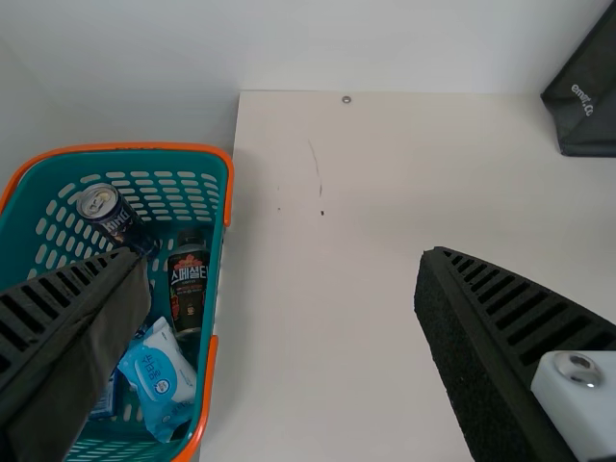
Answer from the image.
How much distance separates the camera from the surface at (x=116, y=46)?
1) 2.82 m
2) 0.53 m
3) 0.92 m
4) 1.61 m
2) 0.53 m
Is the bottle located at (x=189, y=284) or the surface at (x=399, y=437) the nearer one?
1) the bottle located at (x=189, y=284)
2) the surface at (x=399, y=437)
2) the surface at (x=399, y=437)
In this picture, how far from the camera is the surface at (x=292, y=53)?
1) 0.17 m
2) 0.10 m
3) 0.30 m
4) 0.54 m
4) 0.54 m
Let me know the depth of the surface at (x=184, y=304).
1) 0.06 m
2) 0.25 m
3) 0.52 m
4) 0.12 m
3) 0.52 m
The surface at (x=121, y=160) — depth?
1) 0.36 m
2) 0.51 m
2) 0.51 m
